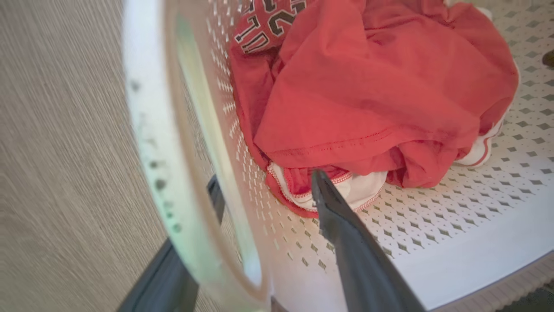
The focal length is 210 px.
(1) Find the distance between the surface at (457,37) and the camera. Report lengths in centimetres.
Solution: That's 15.4cm.
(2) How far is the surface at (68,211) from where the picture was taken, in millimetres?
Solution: Its depth is about 204mm.
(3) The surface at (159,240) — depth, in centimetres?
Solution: It's about 22.8cm away.
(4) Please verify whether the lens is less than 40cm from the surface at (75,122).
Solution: yes
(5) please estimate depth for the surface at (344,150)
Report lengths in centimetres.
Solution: It's about 14.7cm away.
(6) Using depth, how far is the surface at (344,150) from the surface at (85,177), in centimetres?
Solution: approx 24.0cm
